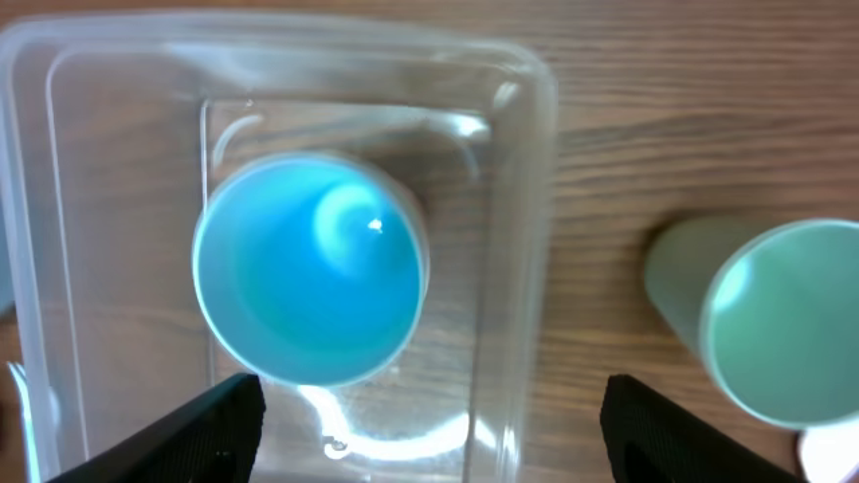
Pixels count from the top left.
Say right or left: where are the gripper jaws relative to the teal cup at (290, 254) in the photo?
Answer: Right.
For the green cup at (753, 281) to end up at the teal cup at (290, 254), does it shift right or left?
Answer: Left.
